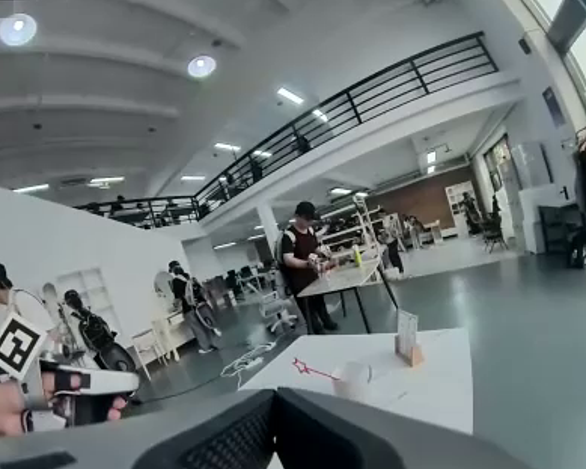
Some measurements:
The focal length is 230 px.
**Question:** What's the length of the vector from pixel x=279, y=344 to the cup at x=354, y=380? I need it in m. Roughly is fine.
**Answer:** About 2.48 m.

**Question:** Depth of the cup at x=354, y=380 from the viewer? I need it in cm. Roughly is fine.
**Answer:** About 44 cm.

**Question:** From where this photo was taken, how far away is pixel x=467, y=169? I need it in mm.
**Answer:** About 4864 mm.

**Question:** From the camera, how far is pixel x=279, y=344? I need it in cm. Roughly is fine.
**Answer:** About 266 cm.

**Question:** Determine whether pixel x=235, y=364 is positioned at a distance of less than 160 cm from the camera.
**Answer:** No.

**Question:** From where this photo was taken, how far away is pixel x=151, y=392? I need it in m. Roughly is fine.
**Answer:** About 2.10 m.

